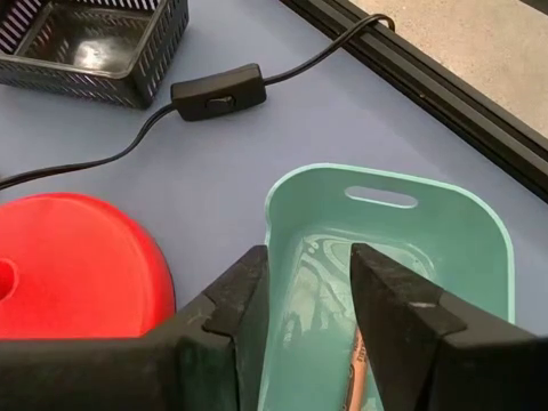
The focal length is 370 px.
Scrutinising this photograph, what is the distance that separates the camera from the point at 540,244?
0.206m

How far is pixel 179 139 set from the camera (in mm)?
256

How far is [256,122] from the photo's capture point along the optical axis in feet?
0.837

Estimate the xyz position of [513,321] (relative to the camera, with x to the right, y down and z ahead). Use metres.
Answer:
(0.090, 0.044, 0.138)

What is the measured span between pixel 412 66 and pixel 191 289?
197mm

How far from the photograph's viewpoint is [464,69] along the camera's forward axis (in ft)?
3.984

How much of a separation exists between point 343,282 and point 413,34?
133.6cm

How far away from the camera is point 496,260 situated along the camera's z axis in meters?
0.153

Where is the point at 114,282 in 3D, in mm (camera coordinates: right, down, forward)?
(-84, 40, 195)

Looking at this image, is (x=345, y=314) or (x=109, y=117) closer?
(x=345, y=314)

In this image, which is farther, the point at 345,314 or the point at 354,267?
the point at 345,314

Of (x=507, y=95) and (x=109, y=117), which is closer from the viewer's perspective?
(x=109, y=117)

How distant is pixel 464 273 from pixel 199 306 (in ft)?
0.506

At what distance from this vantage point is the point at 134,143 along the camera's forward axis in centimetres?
24.5

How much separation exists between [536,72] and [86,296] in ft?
4.756

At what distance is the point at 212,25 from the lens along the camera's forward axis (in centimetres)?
29.3

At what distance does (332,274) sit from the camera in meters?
0.208

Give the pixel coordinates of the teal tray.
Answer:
[410,257]
